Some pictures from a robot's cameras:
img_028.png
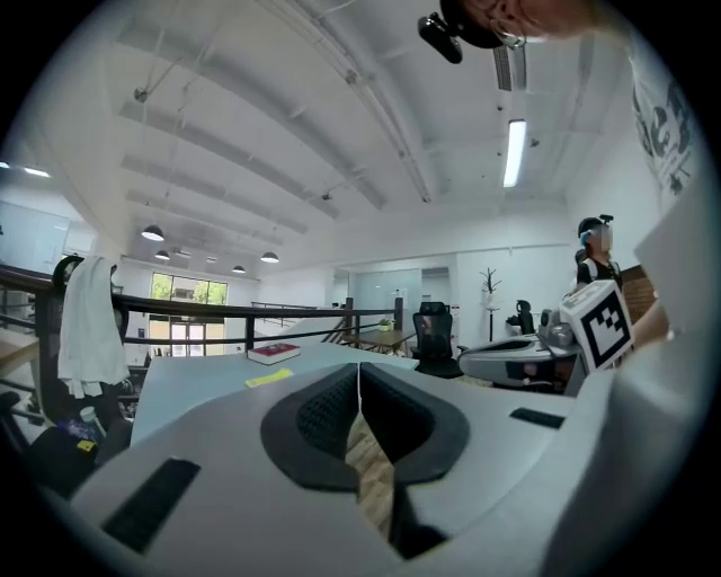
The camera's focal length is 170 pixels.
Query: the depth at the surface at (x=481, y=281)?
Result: 2.88 meters.
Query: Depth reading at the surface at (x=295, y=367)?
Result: 0.76 meters.
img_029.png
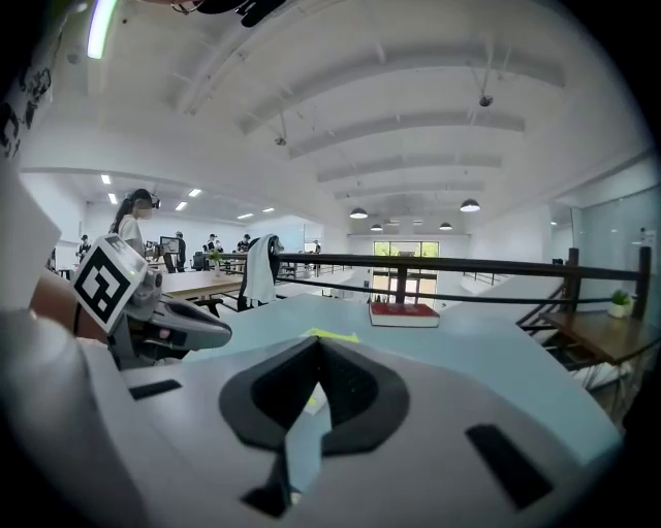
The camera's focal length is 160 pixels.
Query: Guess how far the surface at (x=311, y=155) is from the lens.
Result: 3.67 meters.
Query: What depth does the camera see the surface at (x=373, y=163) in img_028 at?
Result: 2.89 meters.
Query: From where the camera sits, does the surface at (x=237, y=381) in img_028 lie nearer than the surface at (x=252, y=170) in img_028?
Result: Yes.
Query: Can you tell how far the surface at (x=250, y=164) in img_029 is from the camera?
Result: 2.88 meters.
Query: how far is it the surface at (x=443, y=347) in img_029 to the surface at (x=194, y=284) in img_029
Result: 1.62 meters.
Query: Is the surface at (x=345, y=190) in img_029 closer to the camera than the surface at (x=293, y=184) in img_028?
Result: No.
